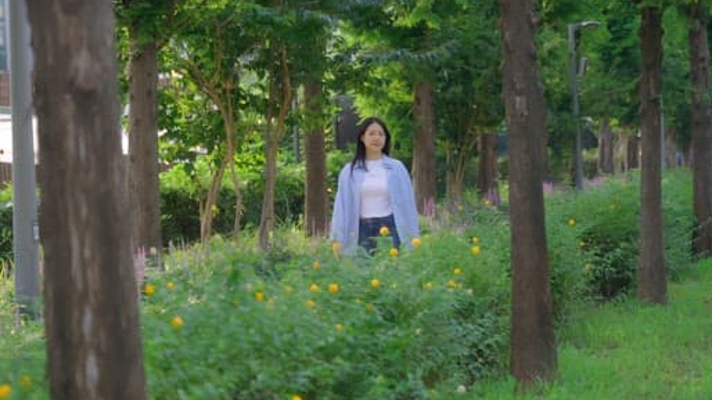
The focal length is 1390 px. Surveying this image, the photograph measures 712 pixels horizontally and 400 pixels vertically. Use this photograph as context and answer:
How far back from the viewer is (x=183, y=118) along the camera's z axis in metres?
17.4

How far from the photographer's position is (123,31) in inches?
512

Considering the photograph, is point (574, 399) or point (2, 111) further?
point (2, 111)

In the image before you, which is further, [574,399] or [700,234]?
[700,234]

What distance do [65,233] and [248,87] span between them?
517 inches

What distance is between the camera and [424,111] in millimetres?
22577

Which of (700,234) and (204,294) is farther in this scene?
(700,234)

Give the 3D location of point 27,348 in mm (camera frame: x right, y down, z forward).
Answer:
(-1269, 572, 5380)

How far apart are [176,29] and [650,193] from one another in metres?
4.58

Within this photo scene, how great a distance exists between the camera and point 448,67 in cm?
2404

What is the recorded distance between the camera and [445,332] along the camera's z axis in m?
7.17

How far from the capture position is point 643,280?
12627 mm

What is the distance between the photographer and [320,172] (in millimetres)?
19415

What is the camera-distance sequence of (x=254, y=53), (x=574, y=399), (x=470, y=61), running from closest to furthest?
1. (x=574, y=399)
2. (x=254, y=53)
3. (x=470, y=61)

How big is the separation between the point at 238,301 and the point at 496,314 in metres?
3.55

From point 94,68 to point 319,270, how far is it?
316cm

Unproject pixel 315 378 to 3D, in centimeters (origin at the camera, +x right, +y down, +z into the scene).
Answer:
(-17, 75, 586)

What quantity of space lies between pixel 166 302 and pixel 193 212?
52.7ft

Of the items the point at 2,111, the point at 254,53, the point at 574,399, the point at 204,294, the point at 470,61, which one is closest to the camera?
the point at 204,294

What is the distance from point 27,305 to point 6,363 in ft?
9.83

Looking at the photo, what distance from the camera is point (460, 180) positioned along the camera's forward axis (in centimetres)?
2655

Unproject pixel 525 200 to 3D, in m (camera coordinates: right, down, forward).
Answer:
(1.01, 0.00, 8.23)

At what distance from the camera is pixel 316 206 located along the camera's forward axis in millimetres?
19198
